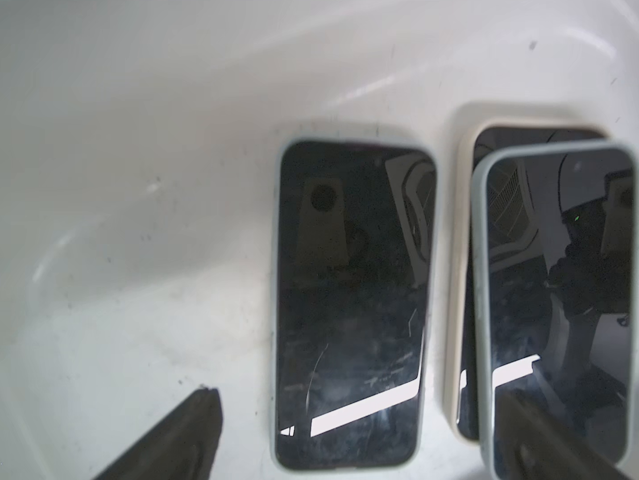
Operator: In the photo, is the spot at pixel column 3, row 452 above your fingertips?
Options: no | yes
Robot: no
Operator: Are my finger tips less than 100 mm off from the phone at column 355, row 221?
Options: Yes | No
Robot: Yes
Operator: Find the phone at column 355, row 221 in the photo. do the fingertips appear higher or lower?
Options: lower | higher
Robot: lower
